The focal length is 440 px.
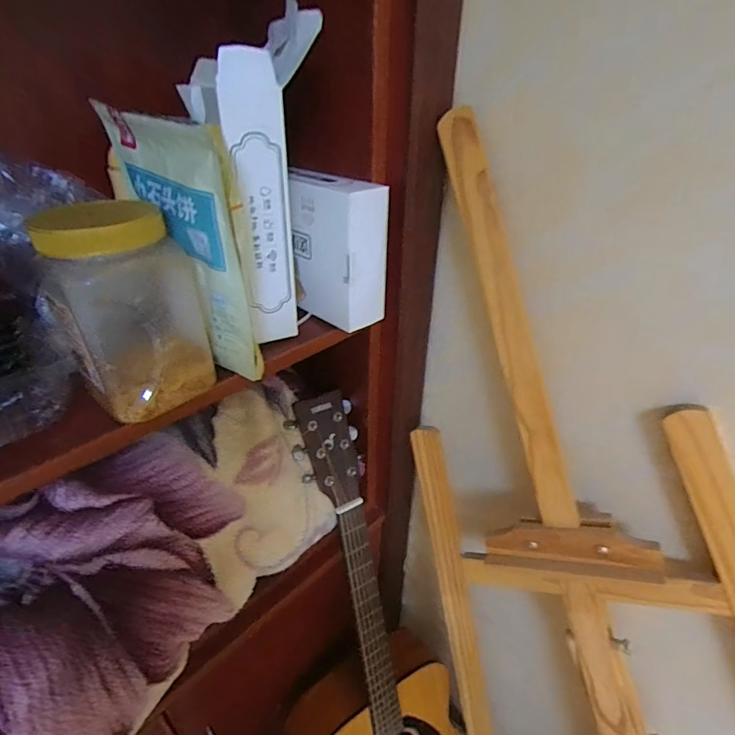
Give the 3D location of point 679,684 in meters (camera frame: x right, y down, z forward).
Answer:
(0.389, 0.395, 0.544)

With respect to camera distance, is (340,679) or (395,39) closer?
(395,39)

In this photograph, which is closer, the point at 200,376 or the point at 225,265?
the point at 225,265

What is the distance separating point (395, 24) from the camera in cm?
39.4

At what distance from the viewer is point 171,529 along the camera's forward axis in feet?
1.755

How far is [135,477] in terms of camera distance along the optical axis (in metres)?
0.509

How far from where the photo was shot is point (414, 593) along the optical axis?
40.73 inches

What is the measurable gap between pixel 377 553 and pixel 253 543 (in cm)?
31.2

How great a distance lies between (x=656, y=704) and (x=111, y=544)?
728 mm

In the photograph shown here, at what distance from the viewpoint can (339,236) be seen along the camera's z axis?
1.480 ft

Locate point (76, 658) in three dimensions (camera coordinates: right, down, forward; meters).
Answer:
(-0.301, 0.301, 0.451)

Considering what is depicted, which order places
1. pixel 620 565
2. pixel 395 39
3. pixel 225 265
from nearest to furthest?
pixel 225 265, pixel 395 39, pixel 620 565

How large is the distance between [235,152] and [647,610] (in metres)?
0.688

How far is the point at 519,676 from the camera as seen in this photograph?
78.6 cm

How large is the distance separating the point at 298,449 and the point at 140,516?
0.691 ft

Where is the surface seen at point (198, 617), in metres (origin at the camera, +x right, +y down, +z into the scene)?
(-0.197, 0.291, 0.508)

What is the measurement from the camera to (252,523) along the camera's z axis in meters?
0.560

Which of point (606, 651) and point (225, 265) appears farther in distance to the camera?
point (606, 651)

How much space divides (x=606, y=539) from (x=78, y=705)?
558 mm

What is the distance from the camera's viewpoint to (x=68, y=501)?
0.485 meters

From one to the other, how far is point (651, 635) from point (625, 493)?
220 mm

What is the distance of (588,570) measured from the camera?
0.474 m

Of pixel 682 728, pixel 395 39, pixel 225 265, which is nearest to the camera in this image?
pixel 225 265
